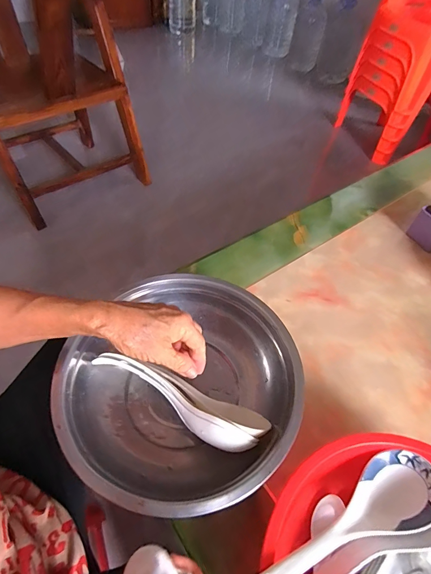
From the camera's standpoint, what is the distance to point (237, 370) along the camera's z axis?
421 mm

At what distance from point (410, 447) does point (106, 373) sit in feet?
1.120

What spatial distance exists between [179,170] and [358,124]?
1.184 meters

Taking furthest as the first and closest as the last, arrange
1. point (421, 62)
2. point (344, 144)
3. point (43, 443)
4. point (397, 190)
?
point (344, 144) > point (421, 62) > point (397, 190) > point (43, 443)

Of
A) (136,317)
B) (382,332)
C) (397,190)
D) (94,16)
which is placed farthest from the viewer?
(94,16)

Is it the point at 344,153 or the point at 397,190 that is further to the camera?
the point at 344,153

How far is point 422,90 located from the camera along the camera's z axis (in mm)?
1417

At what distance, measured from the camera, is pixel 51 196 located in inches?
53.51

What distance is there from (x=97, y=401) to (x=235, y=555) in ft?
0.699

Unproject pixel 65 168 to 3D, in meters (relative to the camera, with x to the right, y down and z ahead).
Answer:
(-0.736, -0.581, 1.584)

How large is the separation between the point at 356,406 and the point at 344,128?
2.013 m

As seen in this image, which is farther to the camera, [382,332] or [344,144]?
[344,144]

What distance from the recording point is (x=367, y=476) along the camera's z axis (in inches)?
12.20

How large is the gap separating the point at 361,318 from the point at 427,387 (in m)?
0.123

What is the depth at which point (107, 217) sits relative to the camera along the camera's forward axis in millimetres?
1351

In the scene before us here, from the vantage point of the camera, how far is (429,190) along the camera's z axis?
73.1 cm

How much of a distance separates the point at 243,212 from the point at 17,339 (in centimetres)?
121.8

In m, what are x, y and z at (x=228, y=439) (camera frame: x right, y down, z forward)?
(0.014, 0.155, 0.329)

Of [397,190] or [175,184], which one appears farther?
[175,184]

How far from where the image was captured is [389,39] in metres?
1.483

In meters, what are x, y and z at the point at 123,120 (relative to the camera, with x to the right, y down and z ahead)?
(-0.376, -0.677, 1.314)

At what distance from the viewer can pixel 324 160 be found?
2.079m

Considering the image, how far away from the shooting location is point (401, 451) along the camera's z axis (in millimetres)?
316
